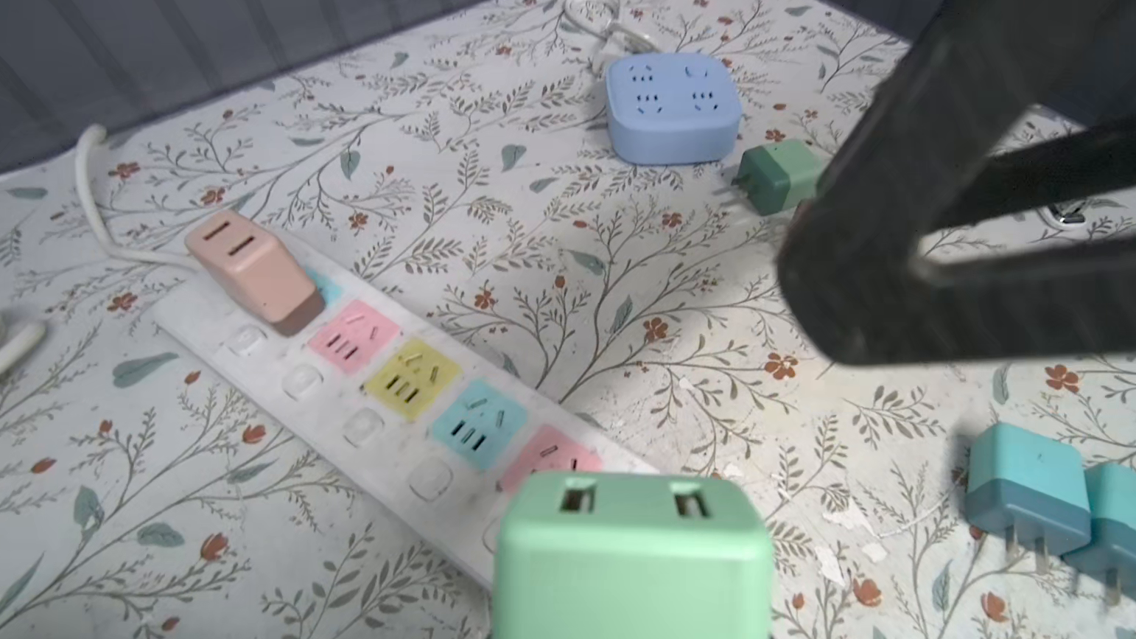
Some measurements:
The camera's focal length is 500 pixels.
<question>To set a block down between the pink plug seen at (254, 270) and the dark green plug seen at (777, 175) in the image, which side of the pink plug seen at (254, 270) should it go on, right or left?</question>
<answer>right</answer>
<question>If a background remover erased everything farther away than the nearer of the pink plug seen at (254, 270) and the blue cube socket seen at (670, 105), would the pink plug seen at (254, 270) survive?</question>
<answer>yes</answer>
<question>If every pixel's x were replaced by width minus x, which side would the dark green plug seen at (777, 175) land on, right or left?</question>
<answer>left</answer>
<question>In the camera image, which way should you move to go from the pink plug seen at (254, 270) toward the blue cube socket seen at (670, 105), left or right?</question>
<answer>right</answer>
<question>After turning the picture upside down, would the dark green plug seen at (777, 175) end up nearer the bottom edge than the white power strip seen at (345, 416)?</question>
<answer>yes</answer>
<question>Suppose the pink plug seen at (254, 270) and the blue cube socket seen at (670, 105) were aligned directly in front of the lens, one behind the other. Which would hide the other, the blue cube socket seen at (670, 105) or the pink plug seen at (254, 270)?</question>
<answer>the pink plug</answer>
